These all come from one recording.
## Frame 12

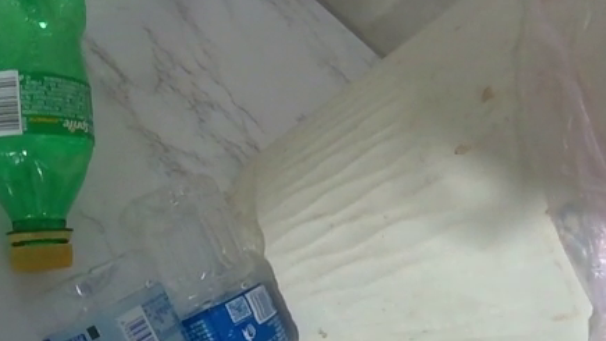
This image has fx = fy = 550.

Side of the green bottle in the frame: left.
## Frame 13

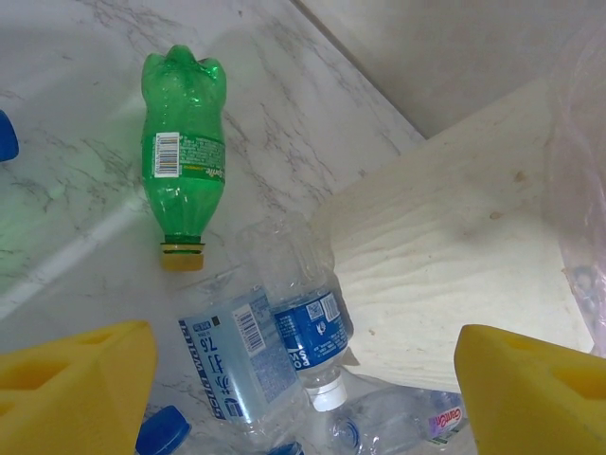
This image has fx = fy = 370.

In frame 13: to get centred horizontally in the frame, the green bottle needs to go right.
